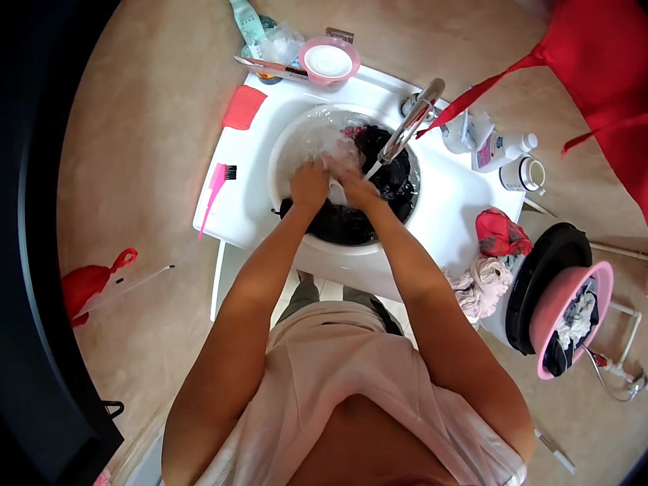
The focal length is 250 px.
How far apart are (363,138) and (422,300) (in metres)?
0.390

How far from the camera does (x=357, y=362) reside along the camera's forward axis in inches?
11.12

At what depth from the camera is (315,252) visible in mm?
536

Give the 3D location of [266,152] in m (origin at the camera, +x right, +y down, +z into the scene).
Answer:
(-0.134, -0.206, 0.531)

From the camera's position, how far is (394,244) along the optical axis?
1.360ft

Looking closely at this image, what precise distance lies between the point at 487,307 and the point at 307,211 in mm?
494

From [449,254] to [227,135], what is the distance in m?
0.680

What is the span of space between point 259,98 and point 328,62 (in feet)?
0.675

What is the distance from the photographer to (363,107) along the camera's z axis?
502 mm

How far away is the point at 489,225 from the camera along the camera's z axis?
521 millimetres

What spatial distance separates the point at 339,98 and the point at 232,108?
0.254 metres

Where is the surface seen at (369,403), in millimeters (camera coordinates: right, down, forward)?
(53, 199, 257)

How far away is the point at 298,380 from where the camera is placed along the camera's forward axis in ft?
0.830

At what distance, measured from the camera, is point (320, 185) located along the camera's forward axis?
0.505 m

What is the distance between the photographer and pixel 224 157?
21.03 inches

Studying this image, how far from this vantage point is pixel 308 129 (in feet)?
1.739

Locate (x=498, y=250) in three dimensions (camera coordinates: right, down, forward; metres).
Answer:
(0.435, 0.024, 0.511)

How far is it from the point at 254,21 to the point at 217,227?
0.472 metres
